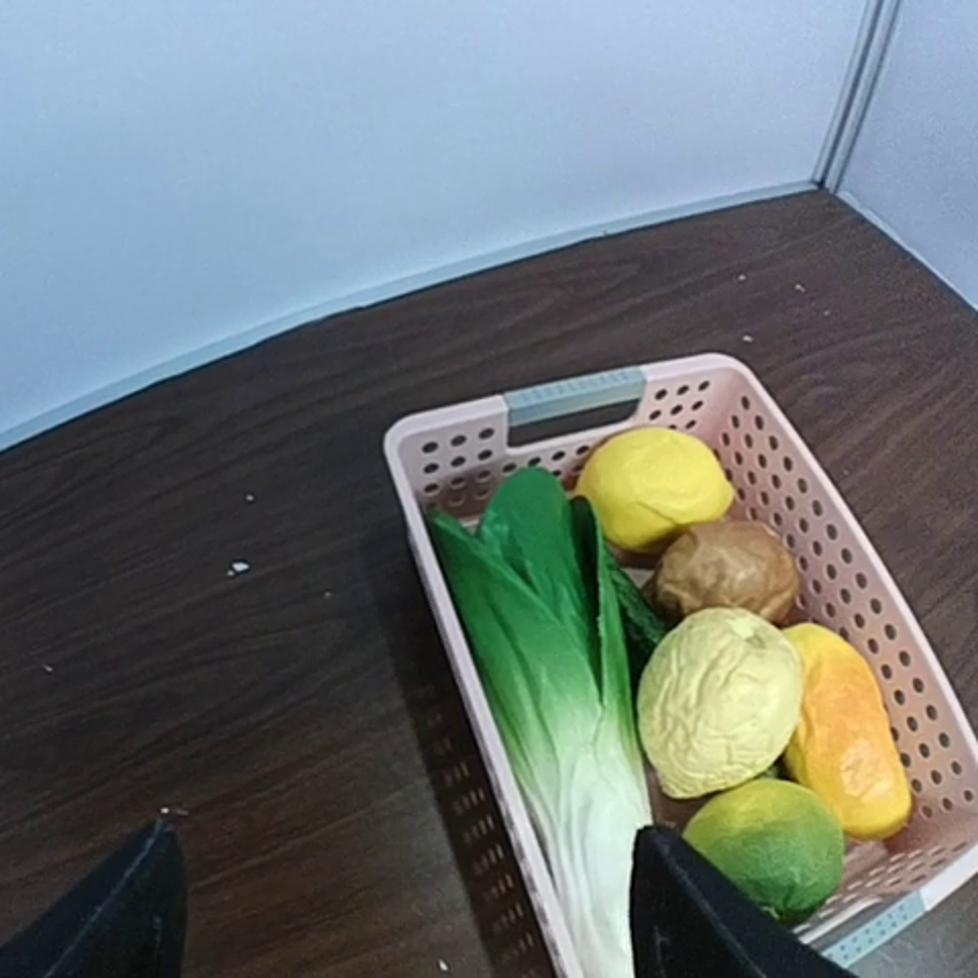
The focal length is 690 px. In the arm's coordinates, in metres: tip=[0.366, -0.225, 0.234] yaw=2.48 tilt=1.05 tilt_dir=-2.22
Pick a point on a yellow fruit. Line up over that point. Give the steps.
Yellow fruit: at (653, 483)
Spot straight below the gripper: (422, 918)
Gap right in the image: about 0.120 m
Gap up in the image: about 0.195 m
Image right, in the arm's axes = (cos(yaw), sin(yaw)) = (cos(2.48), sin(2.48)) = (-0.789, 0.614)
Image up, in the arm's axes = (-sin(yaw), cos(yaw)) = (-0.614, -0.789)
Move = gap right * image right + gap up * image up = 0.120 * (-0.789, 0.614) + 0.195 * (-0.614, -0.789) = (-0.214, -0.080) m
Goal = tip + move = (0.366, -0.225) + (-0.214, -0.080) = (0.152, -0.305) m
Length of the move = sqrt((-0.214)^2 + (-0.080)^2) = 0.228 m
Lined up before moving (within 0.02 m)? 0.228 >= 0.02, so no
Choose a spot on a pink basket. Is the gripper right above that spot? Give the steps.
Pink basket: at (449, 453)
Spot straight below the gripper: (422, 918)
Gap right in the image: about 0.016 m
Gap up in the image: about 0.211 m
Image right, in the arm's axes = (cos(yaw), sin(yaw)) = (cos(2.48), sin(2.48)) = (-0.789, 0.614)
Image up, in the arm's axes = (-sin(yaw), cos(yaw)) = (-0.614, -0.789)
Move = gap right * image right + gap up * image up = 0.016 * (-0.789, 0.614) + 0.211 * (-0.614, -0.789) = (-0.142, -0.157) m
Goal = tip + move = (0.366, -0.225) + (-0.142, -0.157) = (0.224, -0.382) m
Length of the move = sqrt((-0.142)^2 + (-0.157)^2) = 0.212 m
Lined up (within 0.02 m)? 0.212 >= 0.02, so no
